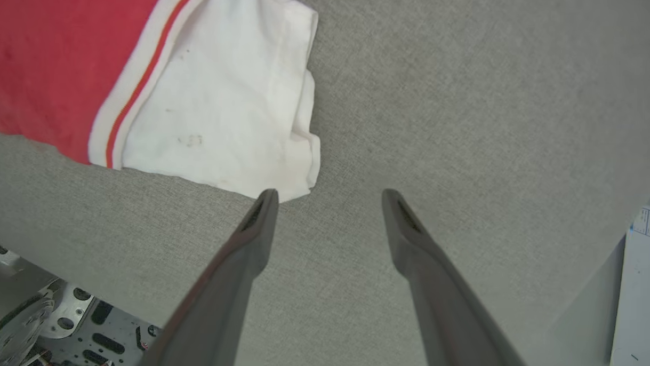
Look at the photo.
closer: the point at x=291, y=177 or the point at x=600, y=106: point at x=291, y=177
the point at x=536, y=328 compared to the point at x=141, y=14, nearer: point at x=141, y=14
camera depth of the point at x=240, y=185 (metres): 0.175
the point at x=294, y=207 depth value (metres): 0.186
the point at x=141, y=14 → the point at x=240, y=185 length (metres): 0.113
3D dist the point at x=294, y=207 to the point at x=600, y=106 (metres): 0.263
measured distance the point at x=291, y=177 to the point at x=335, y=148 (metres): 0.036
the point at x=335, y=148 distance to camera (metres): 0.178
